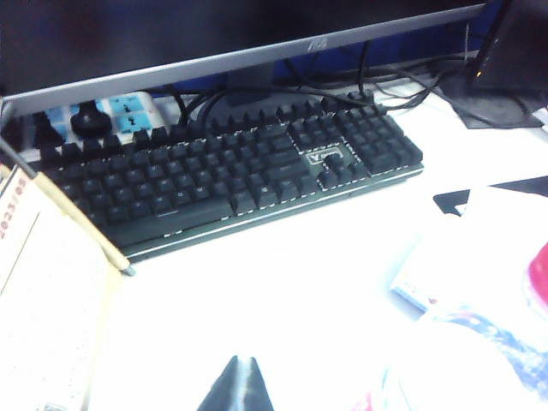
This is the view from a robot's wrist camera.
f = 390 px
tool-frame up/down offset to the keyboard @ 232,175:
Down by 0.08 meters.
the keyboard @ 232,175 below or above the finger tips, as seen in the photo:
Above.
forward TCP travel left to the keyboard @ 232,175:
0.29 meters.
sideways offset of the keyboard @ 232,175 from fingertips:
Left by 0.04 meters.
